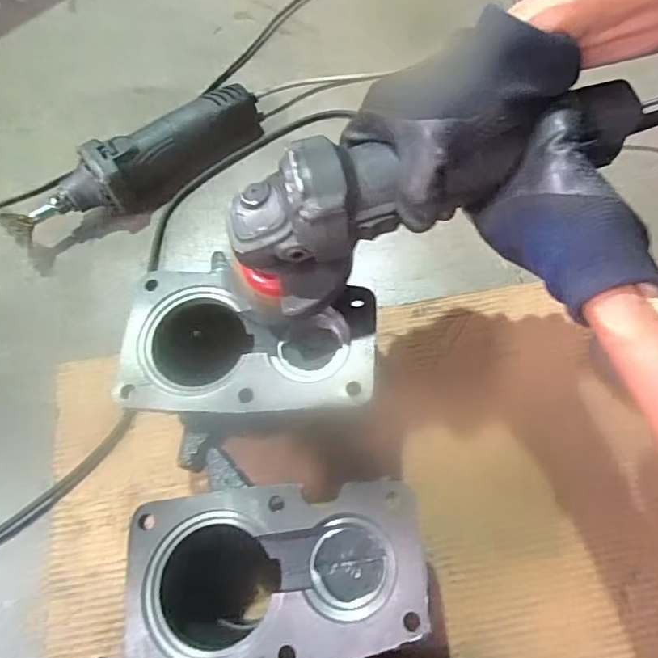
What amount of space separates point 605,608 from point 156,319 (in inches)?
16.90

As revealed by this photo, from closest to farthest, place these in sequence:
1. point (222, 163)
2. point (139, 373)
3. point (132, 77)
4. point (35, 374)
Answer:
1. point (139, 373)
2. point (35, 374)
3. point (222, 163)
4. point (132, 77)

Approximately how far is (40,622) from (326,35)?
0.729m

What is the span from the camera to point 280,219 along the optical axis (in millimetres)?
329

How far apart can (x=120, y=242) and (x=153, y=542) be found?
0.349 m

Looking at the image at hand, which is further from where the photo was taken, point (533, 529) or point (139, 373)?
point (533, 529)

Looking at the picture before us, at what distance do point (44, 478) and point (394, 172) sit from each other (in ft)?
1.376

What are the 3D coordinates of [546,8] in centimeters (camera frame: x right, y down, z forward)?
(11.3, -16.6, 26.1)

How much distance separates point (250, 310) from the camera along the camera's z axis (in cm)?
40.6

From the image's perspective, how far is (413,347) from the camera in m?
0.508

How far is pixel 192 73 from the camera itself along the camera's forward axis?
0.683 m

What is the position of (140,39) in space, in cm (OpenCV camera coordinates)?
(-25.7, -39.6, 71.5)

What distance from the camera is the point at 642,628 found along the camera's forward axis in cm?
42.5

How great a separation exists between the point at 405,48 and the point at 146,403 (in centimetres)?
59.5

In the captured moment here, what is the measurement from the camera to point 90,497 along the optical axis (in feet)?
1.600

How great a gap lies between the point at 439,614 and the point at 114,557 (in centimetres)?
27.7

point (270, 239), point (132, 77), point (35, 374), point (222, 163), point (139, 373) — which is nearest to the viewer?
point (270, 239)

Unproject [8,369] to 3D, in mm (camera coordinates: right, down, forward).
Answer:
(-312, 38, 533)

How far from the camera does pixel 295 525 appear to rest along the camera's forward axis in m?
0.348

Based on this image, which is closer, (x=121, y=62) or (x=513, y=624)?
(x=513, y=624)

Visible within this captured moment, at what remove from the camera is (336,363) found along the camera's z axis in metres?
0.384

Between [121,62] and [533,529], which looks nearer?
[533,529]

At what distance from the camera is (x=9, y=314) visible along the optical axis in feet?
1.817
